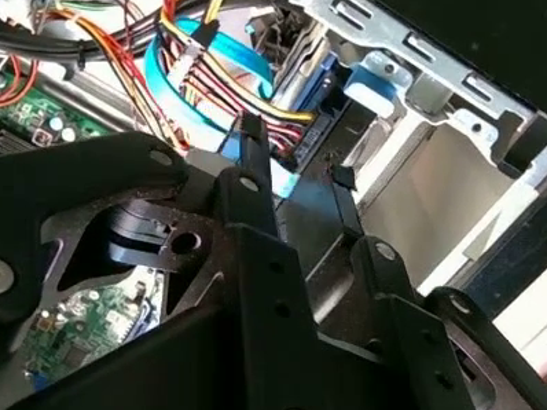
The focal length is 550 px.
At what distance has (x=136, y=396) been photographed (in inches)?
2.63

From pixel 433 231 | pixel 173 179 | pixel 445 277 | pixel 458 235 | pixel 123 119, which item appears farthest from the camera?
pixel 123 119

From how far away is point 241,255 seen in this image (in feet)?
0.30

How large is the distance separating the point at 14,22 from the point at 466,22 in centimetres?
22.6

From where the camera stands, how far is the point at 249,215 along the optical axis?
0.358ft

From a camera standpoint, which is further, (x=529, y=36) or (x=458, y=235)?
(x=458, y=235)

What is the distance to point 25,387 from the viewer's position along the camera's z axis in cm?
6.8

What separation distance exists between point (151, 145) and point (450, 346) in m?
0.07

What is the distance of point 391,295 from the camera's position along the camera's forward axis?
110 mm

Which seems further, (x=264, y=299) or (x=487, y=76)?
(x=487, y=76)

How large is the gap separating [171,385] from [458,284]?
0.15 meters

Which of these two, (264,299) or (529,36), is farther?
(529,36)

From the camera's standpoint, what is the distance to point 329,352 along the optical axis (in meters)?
0.09

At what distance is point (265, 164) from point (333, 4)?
5.5cm

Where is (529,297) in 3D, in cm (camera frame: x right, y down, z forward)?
(18.6, 6.7, 40.0)

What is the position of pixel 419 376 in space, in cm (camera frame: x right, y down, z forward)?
(2.3, 2.7, 8.7)

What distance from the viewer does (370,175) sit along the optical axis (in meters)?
0.20

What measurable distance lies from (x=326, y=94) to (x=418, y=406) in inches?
4.93

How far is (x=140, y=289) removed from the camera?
1.291 ft

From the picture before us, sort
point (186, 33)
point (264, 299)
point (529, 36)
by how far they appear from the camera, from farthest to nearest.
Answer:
1. point (186, 33)
2. point (529, 36)
3. point (264, 299)

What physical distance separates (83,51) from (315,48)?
130mm

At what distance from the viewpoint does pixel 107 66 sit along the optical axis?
33.6 cm

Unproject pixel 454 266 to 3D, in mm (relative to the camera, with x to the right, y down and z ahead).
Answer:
(64, 22, 196)
